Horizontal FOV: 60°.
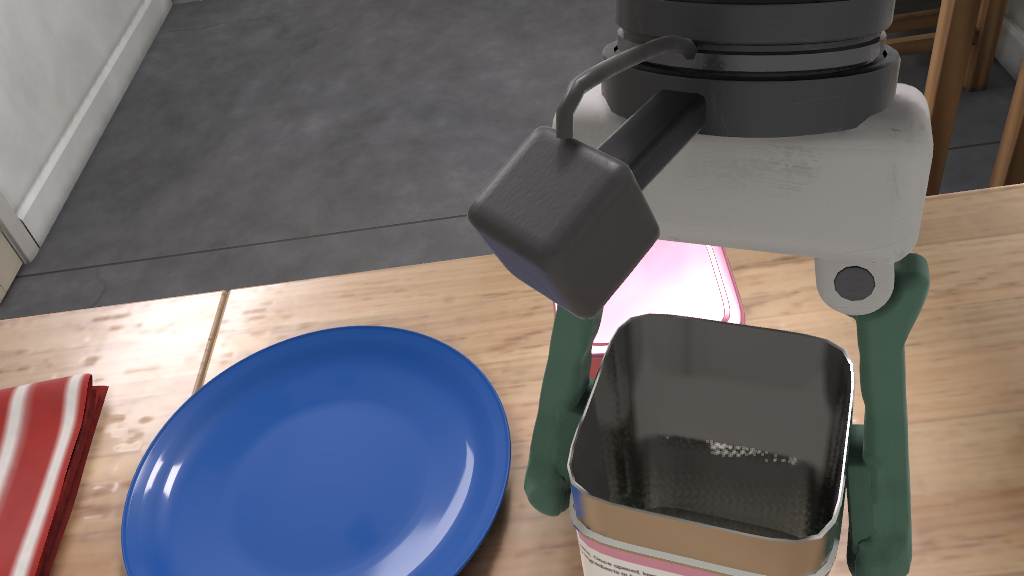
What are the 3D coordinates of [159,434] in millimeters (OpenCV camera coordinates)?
(-191, 80, 486)

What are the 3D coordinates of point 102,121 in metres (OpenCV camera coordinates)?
(-1.180, -0.480, 2.581)

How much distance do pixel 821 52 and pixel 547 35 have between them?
251.4 cm

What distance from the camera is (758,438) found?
0.314 meters

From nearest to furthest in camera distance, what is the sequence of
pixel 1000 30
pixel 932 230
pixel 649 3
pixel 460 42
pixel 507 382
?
1. pixel 649 3
2. pixel 507 382
3. pixel 932 230
4. pixel 1000 30
5. pixel 460 42

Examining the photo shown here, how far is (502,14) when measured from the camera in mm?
2747

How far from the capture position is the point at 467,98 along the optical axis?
7.930 ft

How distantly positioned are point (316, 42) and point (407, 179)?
86.7 cm

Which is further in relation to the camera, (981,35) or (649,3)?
(981,35)

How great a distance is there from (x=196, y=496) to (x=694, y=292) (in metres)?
0.279

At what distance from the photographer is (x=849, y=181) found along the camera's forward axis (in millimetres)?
198

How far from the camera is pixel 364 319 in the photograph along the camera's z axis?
55.9cm

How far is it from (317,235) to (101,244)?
55.6 centimetres

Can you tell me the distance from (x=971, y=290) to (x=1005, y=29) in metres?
1.962

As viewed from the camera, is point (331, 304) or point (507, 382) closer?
point (507, 382)

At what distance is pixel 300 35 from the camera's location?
9.340 feet

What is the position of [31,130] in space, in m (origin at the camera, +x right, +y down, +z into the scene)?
(-1.209, -0.396, 2.252)

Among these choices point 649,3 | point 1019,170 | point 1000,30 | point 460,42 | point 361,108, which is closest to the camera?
point 649,3

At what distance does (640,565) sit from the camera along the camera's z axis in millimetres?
256

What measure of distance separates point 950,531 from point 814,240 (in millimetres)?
261

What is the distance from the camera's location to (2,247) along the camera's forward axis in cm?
208.1

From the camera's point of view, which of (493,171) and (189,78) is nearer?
(493,171)

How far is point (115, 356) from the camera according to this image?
568 millimetres
